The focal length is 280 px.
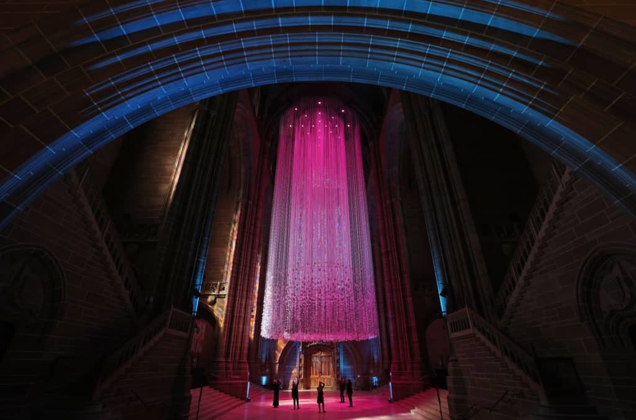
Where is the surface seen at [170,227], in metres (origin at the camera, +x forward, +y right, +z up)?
(8.85, -4.61, -0.53)

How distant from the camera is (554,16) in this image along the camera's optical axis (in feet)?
9.80

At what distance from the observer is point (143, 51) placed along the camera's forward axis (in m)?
3.42

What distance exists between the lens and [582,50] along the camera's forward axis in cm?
293

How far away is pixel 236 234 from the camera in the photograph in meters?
14.8

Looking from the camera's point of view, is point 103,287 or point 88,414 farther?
point 103,287

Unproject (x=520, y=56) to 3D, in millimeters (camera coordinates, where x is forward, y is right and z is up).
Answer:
(3314, 2365, 1791)

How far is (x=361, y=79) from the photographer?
4496 mm

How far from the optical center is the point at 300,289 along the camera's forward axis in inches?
356

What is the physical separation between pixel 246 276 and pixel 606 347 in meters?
12.6

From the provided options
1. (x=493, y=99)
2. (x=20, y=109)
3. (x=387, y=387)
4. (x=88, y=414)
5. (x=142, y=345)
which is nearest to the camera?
(x=20, y=109)

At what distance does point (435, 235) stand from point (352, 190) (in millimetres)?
3947

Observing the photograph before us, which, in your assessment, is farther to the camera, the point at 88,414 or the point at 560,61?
the point at 88,414

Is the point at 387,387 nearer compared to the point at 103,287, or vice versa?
the point at 103,287

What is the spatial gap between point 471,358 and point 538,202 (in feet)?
13.2

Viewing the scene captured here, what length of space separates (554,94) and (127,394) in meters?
8.56

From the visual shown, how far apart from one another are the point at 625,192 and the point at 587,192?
3.28 meters

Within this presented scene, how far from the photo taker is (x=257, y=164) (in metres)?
16.7

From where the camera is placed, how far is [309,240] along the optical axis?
32.9 feet

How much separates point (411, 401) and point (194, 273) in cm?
882

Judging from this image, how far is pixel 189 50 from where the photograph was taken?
3650 millimetres

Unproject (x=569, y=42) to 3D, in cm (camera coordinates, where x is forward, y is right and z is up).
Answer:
(298, 264, 176)

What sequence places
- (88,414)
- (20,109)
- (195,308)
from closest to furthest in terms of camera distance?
(20,109), (88,414), (195,308)
